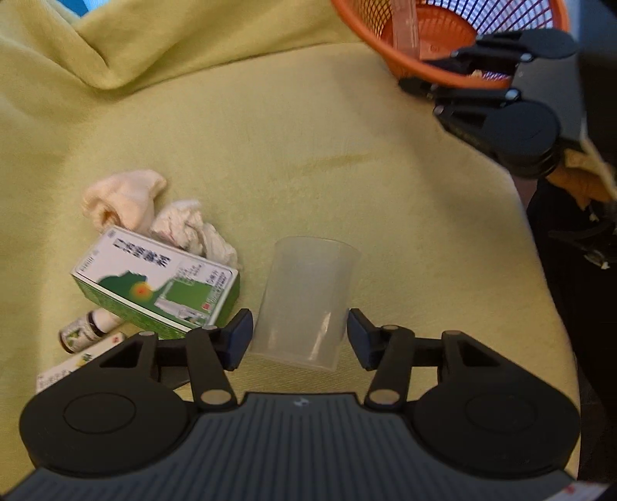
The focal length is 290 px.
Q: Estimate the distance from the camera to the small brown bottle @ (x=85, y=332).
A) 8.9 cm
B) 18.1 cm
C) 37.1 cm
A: B
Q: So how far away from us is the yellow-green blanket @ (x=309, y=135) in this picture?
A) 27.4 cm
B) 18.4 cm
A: A
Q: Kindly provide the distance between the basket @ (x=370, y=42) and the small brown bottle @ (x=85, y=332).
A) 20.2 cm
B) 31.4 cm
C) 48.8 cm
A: B
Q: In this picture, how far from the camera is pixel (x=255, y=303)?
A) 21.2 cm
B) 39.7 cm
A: A
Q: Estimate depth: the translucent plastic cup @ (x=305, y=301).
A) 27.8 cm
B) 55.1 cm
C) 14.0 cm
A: C
